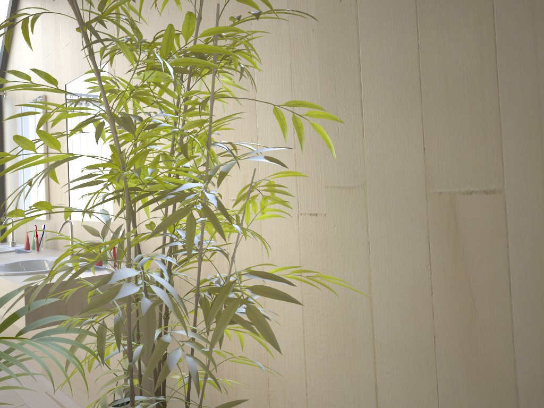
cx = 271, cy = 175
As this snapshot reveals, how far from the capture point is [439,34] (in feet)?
3.69

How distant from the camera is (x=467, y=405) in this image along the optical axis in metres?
1.08

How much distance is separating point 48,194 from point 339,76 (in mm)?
2621

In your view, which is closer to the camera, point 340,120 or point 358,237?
point 340,120

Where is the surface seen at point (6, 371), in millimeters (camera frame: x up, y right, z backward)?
(-299, -407, -720)

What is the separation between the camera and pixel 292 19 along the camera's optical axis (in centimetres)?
148

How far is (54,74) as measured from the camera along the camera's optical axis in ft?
10.3

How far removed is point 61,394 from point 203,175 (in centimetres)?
228

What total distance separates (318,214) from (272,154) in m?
0.28

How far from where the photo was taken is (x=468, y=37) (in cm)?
107

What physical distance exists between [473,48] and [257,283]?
1.01 meters

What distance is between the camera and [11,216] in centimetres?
76

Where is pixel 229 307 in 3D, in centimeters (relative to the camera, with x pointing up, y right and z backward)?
(-24, -8, -84)

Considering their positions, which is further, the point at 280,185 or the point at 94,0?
the point at 94,0

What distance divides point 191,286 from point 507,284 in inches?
49.9

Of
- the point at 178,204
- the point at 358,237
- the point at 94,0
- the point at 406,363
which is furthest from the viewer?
the point at 94,0

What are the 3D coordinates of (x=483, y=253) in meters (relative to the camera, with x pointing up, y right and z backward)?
(-0.17, 0.47, -1.05)

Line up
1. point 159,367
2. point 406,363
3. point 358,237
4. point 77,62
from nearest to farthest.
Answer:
point 159,367 → point 406,363 → point 358,237 → point 77,62

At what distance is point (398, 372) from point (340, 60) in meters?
0.86

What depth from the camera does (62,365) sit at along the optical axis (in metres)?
2.71

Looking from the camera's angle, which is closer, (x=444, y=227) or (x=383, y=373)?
(x=444, y=227)

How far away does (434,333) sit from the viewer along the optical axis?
3.75 feet

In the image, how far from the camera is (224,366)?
5.84ft
